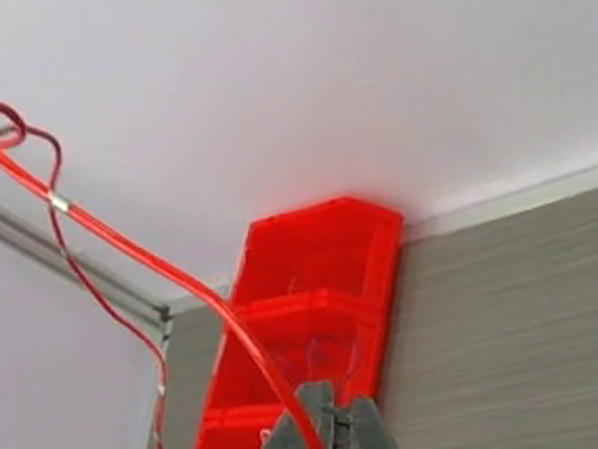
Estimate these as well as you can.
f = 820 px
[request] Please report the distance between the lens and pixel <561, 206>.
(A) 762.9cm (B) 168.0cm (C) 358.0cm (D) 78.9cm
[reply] (D) 78.9cm
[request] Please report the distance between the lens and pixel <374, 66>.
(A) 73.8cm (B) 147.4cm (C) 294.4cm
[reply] (A) 73.8cm
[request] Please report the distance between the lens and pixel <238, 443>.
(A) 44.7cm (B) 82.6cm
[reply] (B) 82.6cm
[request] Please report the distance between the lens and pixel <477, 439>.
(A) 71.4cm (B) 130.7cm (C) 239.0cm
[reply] (A) 71.4cm
